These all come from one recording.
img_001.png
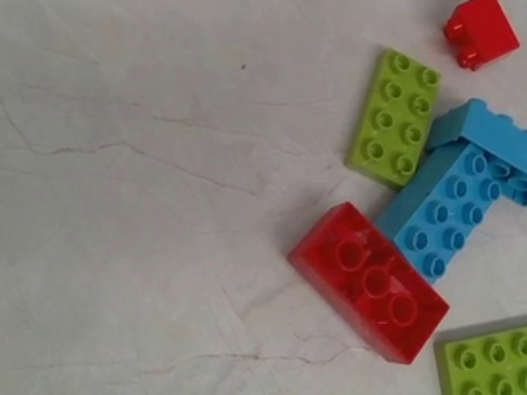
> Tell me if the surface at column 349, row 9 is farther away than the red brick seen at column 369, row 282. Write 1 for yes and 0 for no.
1
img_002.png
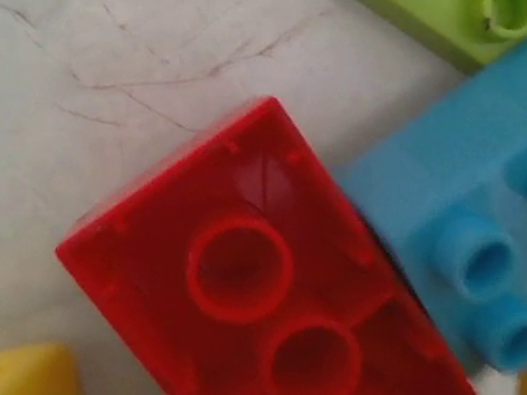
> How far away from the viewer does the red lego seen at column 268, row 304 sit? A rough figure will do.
Approx. 8 cm
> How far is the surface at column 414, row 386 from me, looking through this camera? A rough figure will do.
Approx. 8 cm
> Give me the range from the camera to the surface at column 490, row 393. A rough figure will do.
Approx. 11 cm
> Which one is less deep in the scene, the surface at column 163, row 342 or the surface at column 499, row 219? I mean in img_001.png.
The surface at column 163, row 342
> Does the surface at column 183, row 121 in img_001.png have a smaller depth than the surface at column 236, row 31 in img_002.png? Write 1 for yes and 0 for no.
0
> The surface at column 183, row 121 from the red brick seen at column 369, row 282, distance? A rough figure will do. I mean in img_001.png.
Approx. 10 cm
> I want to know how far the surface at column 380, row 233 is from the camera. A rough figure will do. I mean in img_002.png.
Approx. 8 cm
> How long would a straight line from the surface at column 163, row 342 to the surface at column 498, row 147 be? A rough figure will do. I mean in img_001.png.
Approx. 17 cm
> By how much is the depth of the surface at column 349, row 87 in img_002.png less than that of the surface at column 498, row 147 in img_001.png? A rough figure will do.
18 cm
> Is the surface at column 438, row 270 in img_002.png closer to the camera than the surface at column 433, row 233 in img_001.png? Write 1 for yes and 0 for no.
1
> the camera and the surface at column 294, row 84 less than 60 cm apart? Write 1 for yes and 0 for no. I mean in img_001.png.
1
